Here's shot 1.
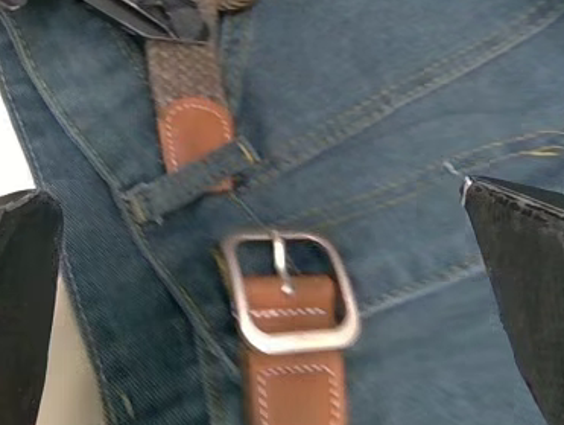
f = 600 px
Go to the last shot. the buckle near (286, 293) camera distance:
0.19 m
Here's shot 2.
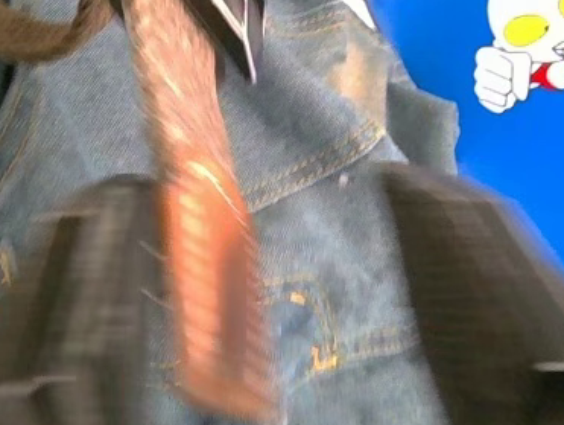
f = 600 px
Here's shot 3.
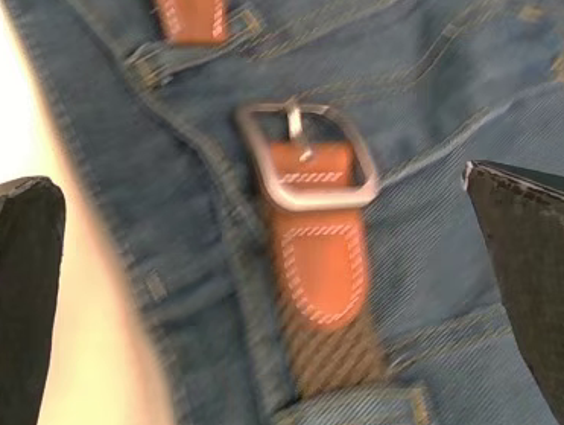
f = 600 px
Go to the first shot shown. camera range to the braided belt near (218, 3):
0.23 m
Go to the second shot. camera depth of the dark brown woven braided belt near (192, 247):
0.08 m
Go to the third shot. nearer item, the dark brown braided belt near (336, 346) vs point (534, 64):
the dark brown braided belt near (336, 346)
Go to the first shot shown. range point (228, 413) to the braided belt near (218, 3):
0.15 m
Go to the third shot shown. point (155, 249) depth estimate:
0.19 m
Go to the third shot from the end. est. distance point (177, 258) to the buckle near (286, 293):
0.04 m
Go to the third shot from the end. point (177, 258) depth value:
0.21 m
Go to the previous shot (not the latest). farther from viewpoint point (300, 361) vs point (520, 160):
point (520, 160)
